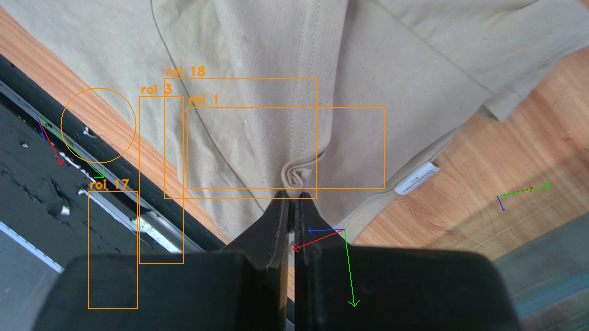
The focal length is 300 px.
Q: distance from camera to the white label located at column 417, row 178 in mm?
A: 223 mm
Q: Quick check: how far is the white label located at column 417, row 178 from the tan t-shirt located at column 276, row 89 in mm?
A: 123 mm
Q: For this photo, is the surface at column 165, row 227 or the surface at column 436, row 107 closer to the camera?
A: the surface at column 436, row 107
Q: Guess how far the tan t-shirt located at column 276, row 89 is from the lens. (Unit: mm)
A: 191 mm
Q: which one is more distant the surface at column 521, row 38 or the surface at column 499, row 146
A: the surface at column 499, row 146
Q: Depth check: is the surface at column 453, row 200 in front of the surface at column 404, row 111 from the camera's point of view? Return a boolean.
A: false
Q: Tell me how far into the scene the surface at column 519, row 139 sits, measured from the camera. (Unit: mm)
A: 208 mm
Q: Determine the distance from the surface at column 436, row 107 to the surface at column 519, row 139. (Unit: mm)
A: 69 mm
